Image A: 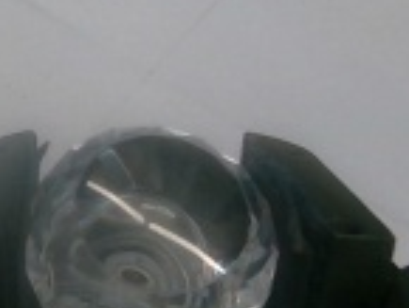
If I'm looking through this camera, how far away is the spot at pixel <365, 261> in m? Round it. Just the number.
0.08

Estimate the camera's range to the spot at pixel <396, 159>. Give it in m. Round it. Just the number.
0.22

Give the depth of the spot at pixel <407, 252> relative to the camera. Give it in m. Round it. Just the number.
0.20

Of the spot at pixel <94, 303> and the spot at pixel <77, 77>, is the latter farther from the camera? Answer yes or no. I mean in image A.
Yes

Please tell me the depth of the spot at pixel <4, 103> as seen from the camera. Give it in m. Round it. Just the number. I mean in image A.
0.19

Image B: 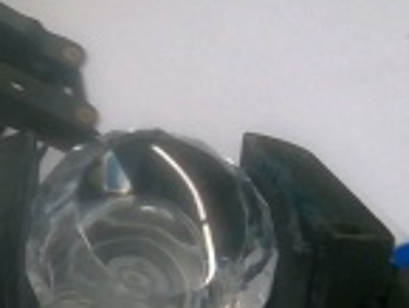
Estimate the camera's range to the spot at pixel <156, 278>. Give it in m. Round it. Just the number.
0.09

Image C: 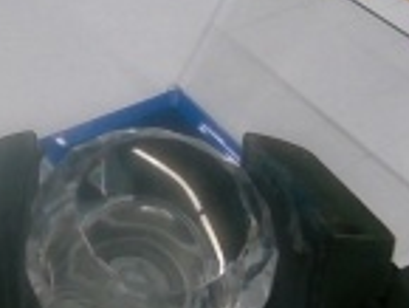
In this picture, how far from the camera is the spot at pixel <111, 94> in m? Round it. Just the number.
0.34

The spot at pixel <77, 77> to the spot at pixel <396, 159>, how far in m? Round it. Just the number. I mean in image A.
0.11

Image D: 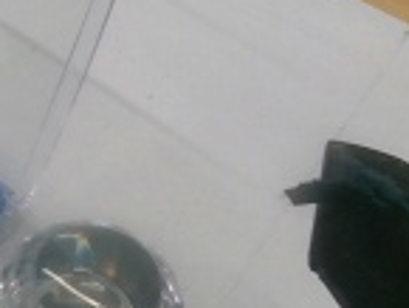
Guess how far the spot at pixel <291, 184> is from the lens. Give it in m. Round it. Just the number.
0.24

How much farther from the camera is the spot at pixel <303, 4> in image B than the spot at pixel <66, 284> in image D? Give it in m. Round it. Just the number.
0.38

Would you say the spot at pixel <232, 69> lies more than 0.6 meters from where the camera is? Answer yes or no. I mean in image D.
No

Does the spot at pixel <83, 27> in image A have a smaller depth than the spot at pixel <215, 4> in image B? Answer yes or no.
Yes

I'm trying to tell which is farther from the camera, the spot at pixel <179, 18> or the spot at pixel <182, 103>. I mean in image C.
spot at pixel <179, 18>

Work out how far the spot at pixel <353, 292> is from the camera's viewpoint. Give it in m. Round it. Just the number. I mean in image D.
0.10

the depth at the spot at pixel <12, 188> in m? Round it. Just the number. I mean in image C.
0.09

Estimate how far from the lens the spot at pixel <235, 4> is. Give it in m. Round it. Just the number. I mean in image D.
0.31

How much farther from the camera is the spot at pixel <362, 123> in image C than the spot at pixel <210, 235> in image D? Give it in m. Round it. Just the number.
0.06

